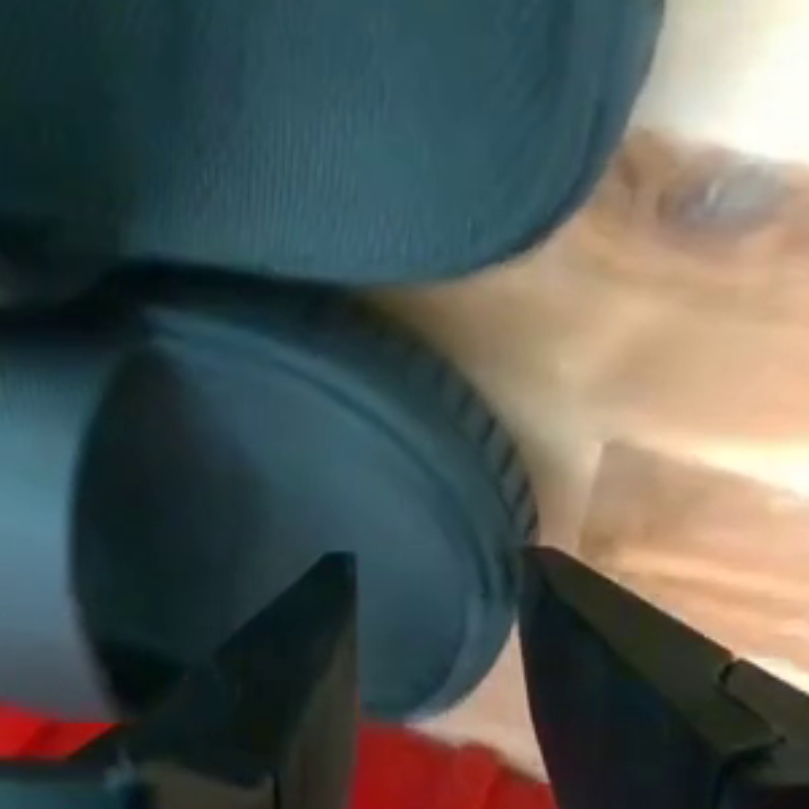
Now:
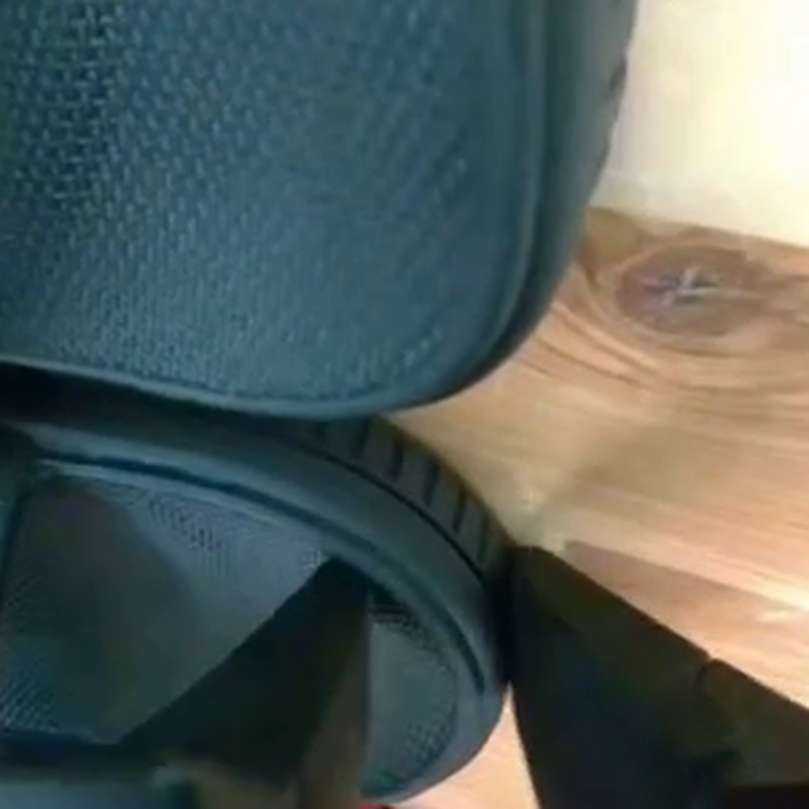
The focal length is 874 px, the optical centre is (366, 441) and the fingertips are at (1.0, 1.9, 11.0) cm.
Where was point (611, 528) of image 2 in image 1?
[635, 413]
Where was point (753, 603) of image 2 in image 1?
[754, 488]
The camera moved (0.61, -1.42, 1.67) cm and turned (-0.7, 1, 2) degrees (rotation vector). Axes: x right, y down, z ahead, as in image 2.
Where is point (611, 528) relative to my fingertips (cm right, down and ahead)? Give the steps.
Match in image 1: (635, 413)
Lens distortion: small
Corrected for the turn = (635, 413) rotated by (0.7, -1, -2) degrees = (617, 393)
Shift in y = 393 - 528 = -135 px
Pixels from centre = 393 - 441 = -48 px
Depth = (focal length * move down - pixels from centre * move ahead) / shift = (874 * (-1.42) - (-48) * 1.67) / (-135) = (-1241.08 - (-80.16)) / (-135) = -1160.92 / (-135) = 8.6 cm
Right of the camera = (x - centre x) * depth / focal length = (611 - 366) * 8.6 / 874 = 2.4 cm
Down from the camera = (y - centre y) * depth / focal length = (528 - 441) * 8.6 / 874 = 0.9 cm
From the fingertips = (right, down, depth) - fingertips = (2.4, 0.9, 8.6) - (1.0, 1.9, 11.0) = (1.4, -1.0, -2.4) cm
Between the fingers? maybe
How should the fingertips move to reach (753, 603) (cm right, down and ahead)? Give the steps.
Match in image 1: (754, 488)
Lens distortion: small
Corrected for the turn = (754, 488) rotated by (0.7, -1, -2) degrees = (737, 464)
Shift in y = 464 - 603 = -139 px
Pixels from centre = 464 - 441 = 23 px
Depth = (focal length * move down - pixels from centre * move ahead) / shift = (874 * (-1.42) - 23 * 1.67) / (-139) = (-1241.08 - 38.41) / (-139) = -1279.49 / (-139) = 9.2 cm
Right of the camera = (x - centre x) * depth / focal length = (753 - 366) * 9.2 / 874 = 4.1 cm
Down from the camera = (y - centre y) * depth / focal length = (603 - 441) * 9.2 / 874 = 1.7 cm
From the fingertips = (right, down, depth) - fingertips = (4.1, 1.7, 9.2) - (1.0, 1.9, 11.0) = (3.1, -0.2, -1.8) cm
Between the fingers? maybe
